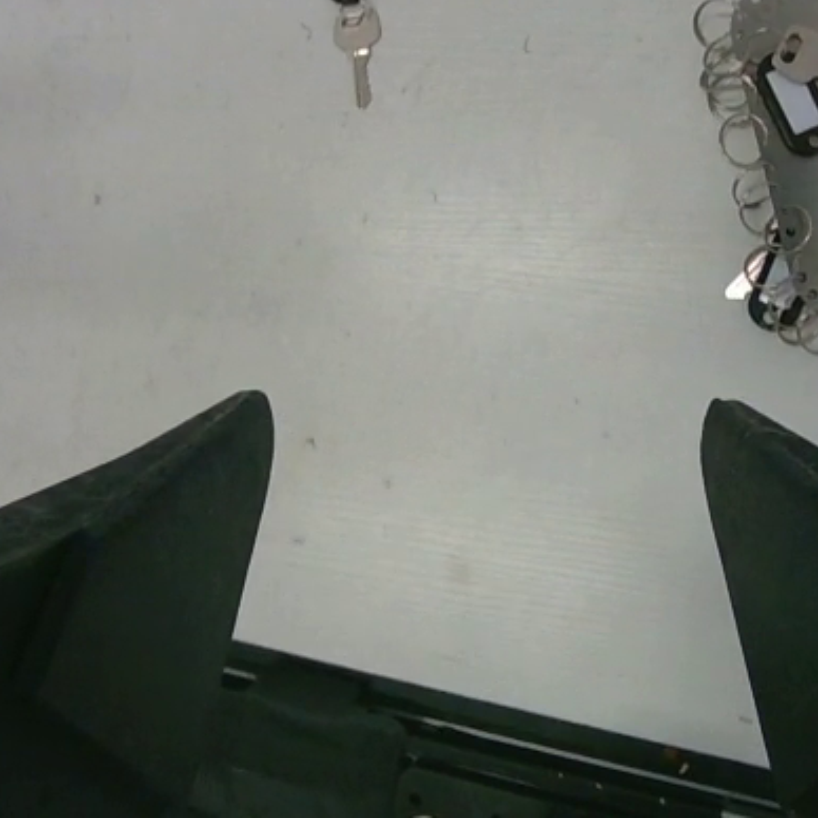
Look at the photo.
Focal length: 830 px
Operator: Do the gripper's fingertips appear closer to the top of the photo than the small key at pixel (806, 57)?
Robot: no
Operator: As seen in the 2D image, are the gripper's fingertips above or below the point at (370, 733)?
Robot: above
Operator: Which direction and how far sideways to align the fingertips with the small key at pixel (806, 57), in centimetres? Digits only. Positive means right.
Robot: 13.7
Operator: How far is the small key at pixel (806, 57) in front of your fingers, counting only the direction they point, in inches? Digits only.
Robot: 9.5
